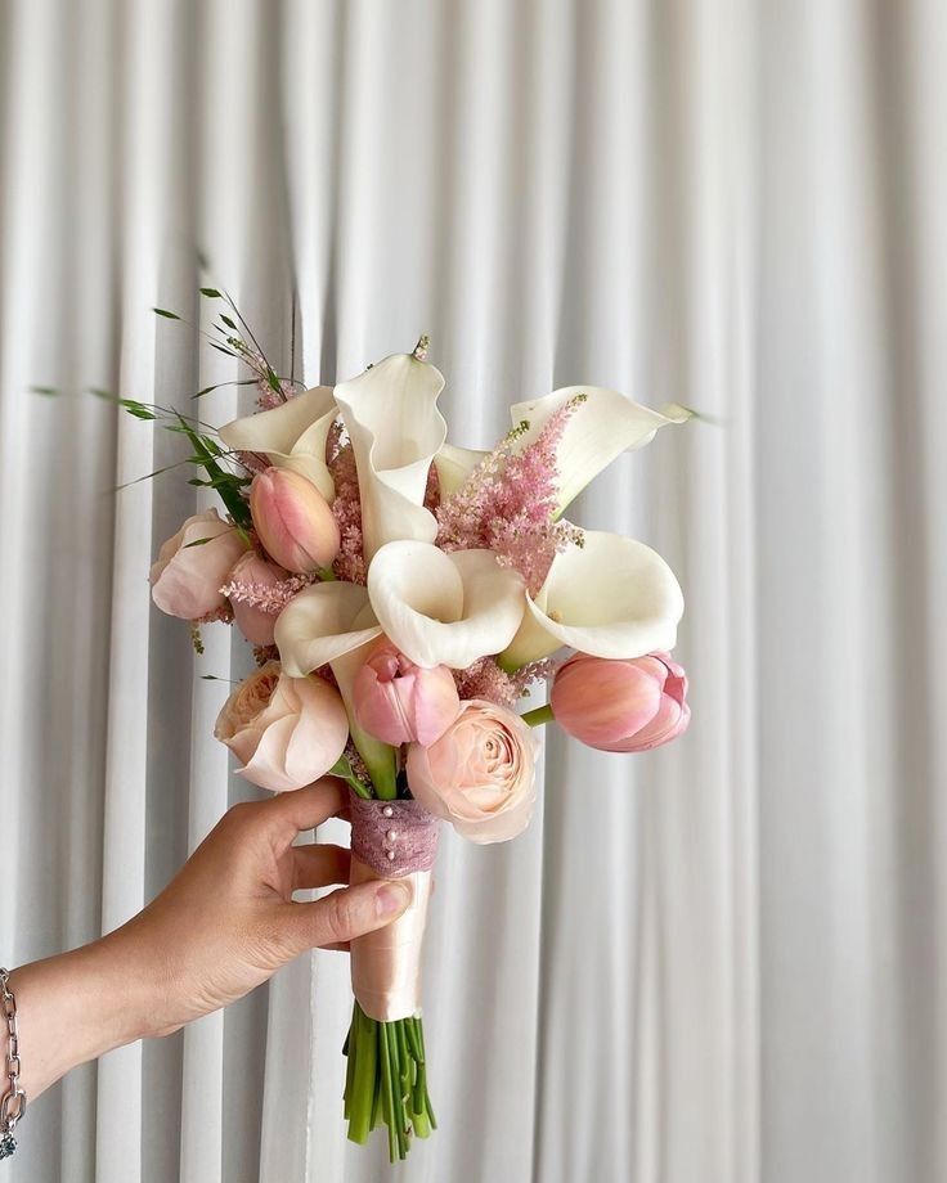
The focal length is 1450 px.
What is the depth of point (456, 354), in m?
0.65
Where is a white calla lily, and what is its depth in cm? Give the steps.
Pixel: (394, 444)
Edges: (391, 539), (394, 354)
Apparent size = √((394 − 391)² + (539 − 354)²) = 185 px
Actual size ≈ 6.5 cm
Depth = focal length × actual size / apparent size = 1450 × 6.5 / 185 = 50.9 cm
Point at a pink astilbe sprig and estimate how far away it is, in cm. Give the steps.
Pixel: (512, 503)
Edges: (492, 549), (577, 395)
Apparent size = √((577 − 492)² + (549 − 395)²) = 176 px
Actual size ≈ 6.1 cm
Depth = focal length × actual size / apparent size = 1450 × 6.1 / 176 = 50.3 cm
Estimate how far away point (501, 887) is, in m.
0.64
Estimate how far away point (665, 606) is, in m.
0.49
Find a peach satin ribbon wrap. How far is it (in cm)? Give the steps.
Pixel: (407, 934)
Edges: (389, 1021), (394, 803)
Apparent size = √((394 − 389)² + (1021 − 803)²) = 218 px
Actual size ≈ 8.0 cm
Depth = focal length × actual size / apparent size = 1450 × 8.0 / 218 = 53.2 cm
